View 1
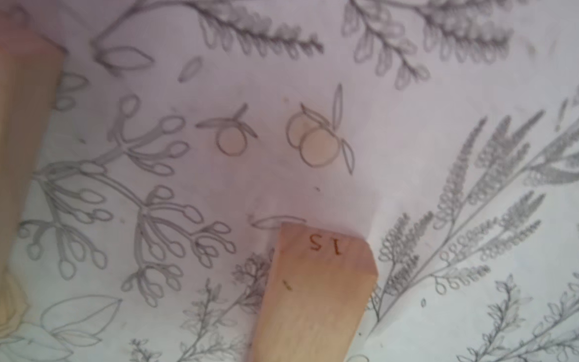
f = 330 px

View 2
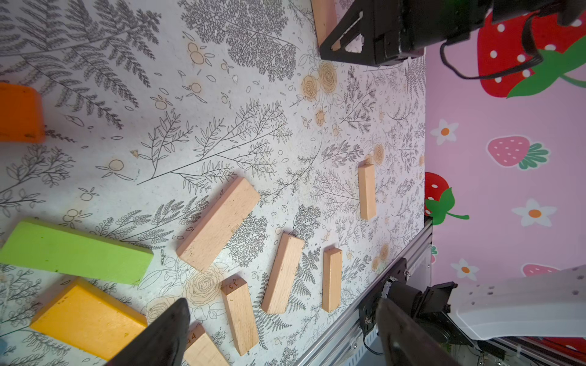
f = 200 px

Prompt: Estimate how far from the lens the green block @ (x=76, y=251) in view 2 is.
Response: 13.6 cm

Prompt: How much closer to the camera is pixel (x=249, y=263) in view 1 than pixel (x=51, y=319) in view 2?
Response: 3.6 cm

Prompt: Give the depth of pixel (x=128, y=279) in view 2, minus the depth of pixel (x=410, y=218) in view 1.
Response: 6.6 cm

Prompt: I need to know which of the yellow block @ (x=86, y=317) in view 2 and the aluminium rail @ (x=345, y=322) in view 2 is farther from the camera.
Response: the aluminium rail

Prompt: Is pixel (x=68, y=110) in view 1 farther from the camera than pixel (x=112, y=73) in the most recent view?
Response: no

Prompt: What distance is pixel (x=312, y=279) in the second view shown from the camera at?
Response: 30.6 cm

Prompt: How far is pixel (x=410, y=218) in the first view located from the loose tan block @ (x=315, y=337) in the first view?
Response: 3.9 cm

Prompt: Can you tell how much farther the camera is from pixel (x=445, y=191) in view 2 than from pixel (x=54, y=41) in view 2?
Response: 45.1 cm

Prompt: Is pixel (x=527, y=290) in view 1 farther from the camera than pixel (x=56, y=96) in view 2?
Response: no

